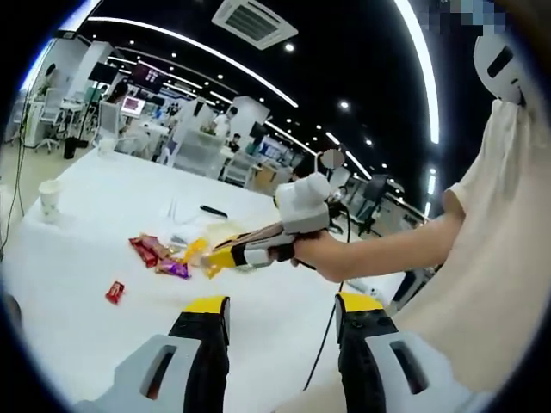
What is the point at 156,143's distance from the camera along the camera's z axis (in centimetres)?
207.5

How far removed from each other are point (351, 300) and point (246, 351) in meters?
0.278

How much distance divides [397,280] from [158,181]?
1.615 meters

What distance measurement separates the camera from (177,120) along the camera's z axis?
189.8 cm

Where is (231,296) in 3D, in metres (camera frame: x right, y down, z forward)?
(-0.109, 0.194, 0.370)

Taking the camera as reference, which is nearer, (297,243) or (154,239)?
(297,243)

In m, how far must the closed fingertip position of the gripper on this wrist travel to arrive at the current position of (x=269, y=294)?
0.359

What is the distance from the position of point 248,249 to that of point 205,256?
0.079m

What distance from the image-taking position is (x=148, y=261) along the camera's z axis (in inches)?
12.11

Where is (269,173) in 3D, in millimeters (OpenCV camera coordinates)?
(-271, -978, 4726)

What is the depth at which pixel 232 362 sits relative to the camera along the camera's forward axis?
0.219 m

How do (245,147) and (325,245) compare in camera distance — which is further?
(245,147)

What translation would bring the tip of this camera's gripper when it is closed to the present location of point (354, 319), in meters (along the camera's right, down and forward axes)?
(0.040, 0.004, -0.051)

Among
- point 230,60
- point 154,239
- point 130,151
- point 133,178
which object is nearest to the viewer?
point 154,239

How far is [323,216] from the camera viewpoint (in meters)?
0.237

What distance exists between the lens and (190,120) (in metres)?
1.850

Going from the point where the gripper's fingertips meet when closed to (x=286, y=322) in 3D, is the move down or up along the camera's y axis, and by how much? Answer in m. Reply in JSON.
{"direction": "down", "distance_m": 0.212}

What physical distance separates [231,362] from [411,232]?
362 millimetres

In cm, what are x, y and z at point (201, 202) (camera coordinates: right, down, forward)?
(-33.9, -3.4, 74.0)

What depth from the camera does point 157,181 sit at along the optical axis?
0.681 m

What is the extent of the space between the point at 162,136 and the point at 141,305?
2.714 metres

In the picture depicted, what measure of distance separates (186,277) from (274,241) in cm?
24.7

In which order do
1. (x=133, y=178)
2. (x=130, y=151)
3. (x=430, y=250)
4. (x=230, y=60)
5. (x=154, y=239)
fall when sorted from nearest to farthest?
(x=430, y=250) < (x=154, y=239) < (x=133, y=178) < (x=130, y=151) < (x=230, y=60)

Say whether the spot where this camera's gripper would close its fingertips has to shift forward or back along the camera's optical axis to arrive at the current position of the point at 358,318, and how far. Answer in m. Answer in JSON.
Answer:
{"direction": "back", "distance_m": 0.051}

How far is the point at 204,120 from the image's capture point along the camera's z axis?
1986 mm

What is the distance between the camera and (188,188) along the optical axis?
0.806 metres

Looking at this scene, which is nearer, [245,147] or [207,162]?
[207,162]
